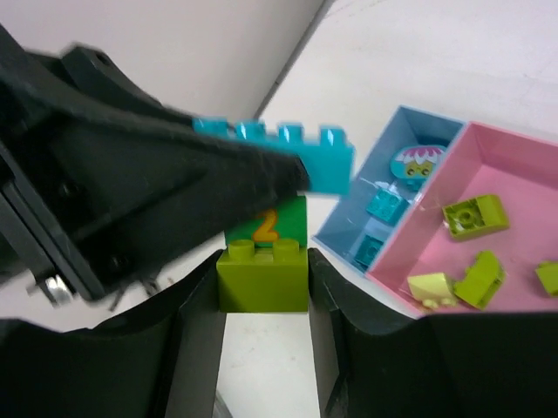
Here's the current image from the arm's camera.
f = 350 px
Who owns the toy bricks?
Can't tell from the photo.

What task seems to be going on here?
A gripper seems to be handling toy bricks, perhaps sorting or stacking them.

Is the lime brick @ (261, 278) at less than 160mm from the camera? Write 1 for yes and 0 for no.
1

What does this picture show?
Black gripper fingers and toy building bricks are seen close up above a white surface, with a blue and pink container holding more bricks on the right.

